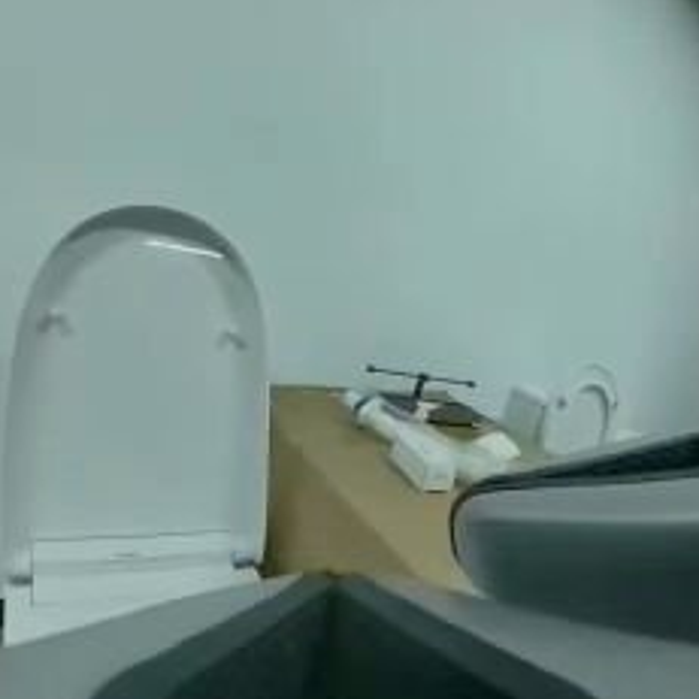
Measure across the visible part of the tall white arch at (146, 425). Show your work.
Physical span ≈ 37.7 cm
Edge pixels: (4, 425), (267, 425)
Span in pixels = 267 - 4 = 263 px
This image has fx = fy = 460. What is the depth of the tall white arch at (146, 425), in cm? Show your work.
Distance from the camera = focal length * physical span / span in pixels = 460 * 37.7 / 263 = 65.9 cm
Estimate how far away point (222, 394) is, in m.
0.695
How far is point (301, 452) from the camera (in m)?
0.713
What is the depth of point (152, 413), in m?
0.648
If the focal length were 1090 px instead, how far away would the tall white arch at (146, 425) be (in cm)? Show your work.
Distance from the camera = focal length * physical span / span in pixels = 1090 * 37.7 / 263 = 156.2 cm
